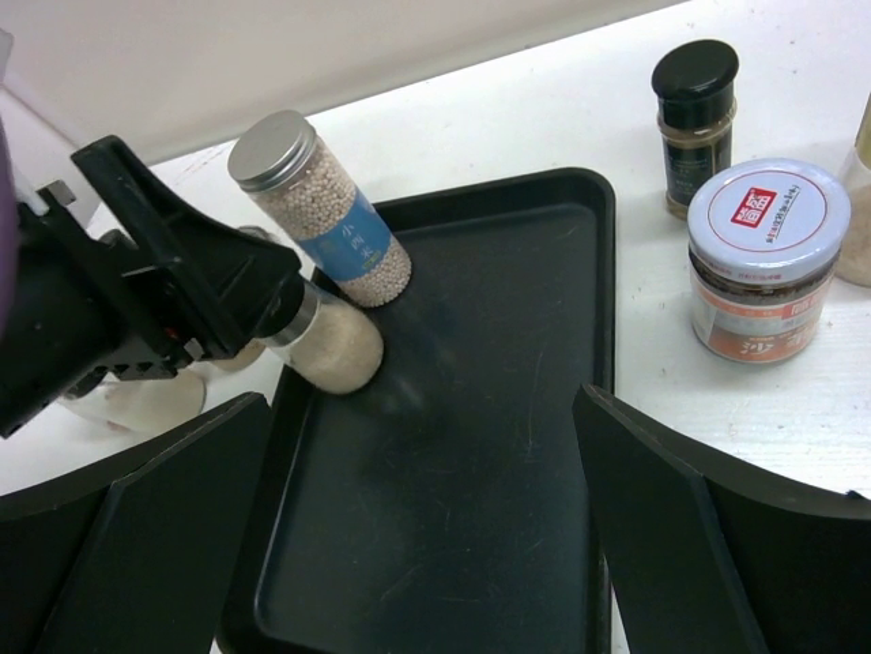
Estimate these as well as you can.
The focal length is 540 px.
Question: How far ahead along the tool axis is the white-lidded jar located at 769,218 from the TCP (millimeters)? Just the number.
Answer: 101

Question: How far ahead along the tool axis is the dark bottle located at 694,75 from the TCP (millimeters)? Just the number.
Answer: 193

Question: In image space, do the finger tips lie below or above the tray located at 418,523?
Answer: above

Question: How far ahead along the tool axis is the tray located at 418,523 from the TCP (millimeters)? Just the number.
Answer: 39

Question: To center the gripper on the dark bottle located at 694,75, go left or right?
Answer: right

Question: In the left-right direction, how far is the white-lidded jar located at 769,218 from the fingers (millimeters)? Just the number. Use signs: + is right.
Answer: 148

